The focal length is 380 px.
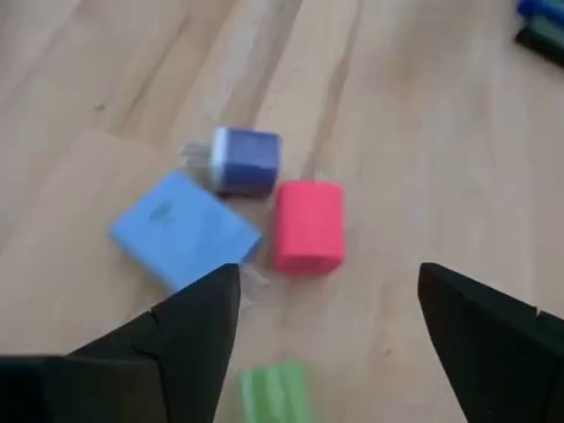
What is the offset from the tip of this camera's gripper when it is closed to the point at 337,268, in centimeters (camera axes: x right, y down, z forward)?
(1.7, 1.2, 9.6)

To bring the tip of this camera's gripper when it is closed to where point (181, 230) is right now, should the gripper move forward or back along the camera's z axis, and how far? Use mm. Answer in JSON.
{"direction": "forward", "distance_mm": 64}

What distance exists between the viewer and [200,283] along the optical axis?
0.293 feet

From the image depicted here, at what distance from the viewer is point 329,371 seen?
7.19 inches

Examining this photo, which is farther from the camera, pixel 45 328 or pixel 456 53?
pixel 456 53

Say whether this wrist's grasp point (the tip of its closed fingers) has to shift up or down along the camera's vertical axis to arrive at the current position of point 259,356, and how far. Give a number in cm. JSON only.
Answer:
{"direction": "down", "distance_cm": 5.1}

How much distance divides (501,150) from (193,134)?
208 mm

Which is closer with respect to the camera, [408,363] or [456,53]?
[408,363]

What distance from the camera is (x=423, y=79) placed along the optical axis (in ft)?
0.91

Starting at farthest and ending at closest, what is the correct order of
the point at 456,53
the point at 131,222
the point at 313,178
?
the point at 456,53, the point at 313,178, the point at 131,222

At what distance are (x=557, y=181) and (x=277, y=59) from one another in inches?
8.30

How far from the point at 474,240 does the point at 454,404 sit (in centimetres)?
9.4

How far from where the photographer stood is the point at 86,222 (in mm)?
195

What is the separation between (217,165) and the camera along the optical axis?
0.622 ft

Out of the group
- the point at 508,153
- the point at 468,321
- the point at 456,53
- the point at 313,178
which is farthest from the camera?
the point at 456,53

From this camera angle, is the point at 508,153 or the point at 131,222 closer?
the point at 131,222

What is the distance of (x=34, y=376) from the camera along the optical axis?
3.5 cm

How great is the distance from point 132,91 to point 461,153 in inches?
8.49

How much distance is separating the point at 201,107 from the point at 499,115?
213 millimetres

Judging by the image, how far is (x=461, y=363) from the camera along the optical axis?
8.3 centimetres

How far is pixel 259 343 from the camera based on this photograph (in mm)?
184

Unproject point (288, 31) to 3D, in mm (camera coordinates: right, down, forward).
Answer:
(5, -131, 275)

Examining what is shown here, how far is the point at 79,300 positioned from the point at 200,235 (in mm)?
66

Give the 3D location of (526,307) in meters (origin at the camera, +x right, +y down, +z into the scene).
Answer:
(0.049, 0.019, 0.074)

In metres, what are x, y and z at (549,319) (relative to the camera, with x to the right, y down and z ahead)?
(0.050, 0.020, 0.068)

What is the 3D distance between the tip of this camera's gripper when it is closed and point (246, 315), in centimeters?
9.1

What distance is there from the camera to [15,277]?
17.9cm
